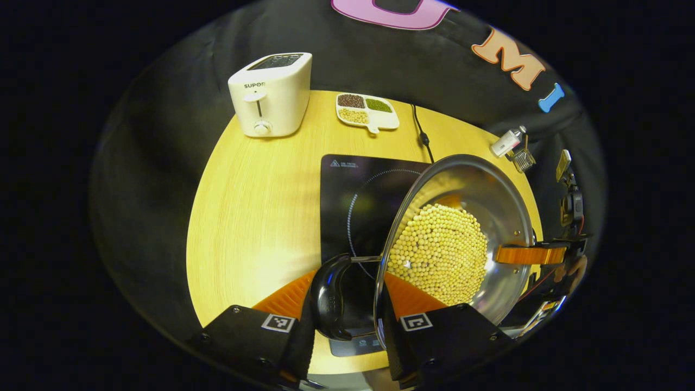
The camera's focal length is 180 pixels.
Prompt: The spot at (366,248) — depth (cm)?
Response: The spot at (366,248) sits about 21.1 centimeters away.

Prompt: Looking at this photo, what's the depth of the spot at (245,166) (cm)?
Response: Depth: 26.6 centimeters.

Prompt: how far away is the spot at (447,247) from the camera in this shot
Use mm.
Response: Roughly 187 millimeters.

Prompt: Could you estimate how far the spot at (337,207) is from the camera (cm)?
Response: It's 22.7 centimeters away.

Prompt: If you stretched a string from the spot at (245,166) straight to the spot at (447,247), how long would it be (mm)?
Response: Somewhere around 345 millimeters.

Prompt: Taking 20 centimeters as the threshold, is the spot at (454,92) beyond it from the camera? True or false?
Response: true

